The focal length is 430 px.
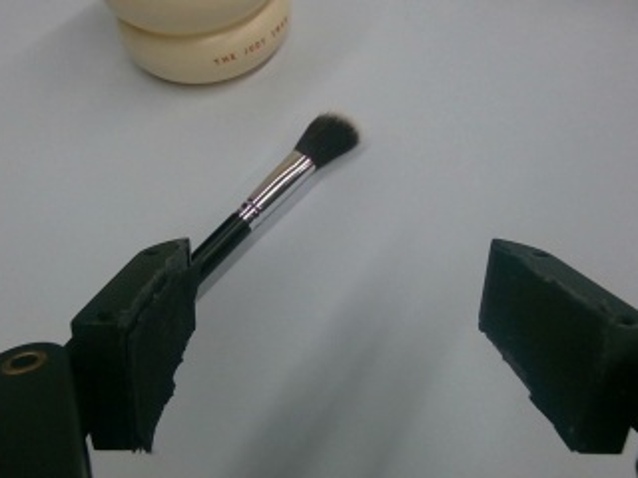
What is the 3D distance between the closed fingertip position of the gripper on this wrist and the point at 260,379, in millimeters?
85

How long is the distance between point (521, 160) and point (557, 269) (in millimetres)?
158

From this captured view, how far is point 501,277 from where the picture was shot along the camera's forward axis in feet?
0.309

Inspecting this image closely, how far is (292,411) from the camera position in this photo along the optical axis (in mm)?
170

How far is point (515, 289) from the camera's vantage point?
0.090 m

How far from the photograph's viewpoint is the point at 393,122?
237 mm

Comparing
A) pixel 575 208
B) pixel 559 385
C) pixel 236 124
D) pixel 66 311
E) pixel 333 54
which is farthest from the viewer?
pixel 333 54

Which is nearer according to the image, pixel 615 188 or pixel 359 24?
pixel 615 188

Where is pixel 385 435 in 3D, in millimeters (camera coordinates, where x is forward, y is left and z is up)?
(166, -25, -75)

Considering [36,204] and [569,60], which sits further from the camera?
[569,60]

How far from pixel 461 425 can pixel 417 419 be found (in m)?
0.017

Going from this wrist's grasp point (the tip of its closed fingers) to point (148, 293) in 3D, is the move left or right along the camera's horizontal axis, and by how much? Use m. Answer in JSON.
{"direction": "left", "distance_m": 0.036}

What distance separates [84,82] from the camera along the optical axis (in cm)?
25.7

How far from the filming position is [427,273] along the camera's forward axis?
0.197 meters

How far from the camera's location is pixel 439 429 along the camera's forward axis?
16.7 cm

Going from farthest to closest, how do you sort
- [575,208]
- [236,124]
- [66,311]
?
[236,124]
[575,208]
[66,311]

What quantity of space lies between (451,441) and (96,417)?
5.43 inches

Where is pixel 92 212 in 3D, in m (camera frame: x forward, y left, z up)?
(0.215, 0.115, 0.014)

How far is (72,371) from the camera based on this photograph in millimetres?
64

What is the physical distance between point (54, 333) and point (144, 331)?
0.480 feet

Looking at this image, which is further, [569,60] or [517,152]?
[569,60]

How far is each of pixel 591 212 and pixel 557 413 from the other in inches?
6.44

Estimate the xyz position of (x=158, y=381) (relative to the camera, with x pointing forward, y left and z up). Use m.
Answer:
(0.078, 0.029, -0.026)

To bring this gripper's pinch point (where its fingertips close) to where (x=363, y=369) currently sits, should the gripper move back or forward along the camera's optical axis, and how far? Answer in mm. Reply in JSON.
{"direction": "forward", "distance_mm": 64}

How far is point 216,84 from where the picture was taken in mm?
253

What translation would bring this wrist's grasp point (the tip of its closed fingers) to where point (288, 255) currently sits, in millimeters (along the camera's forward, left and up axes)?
(88, 19, 0)

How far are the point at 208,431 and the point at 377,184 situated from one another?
0.136 m
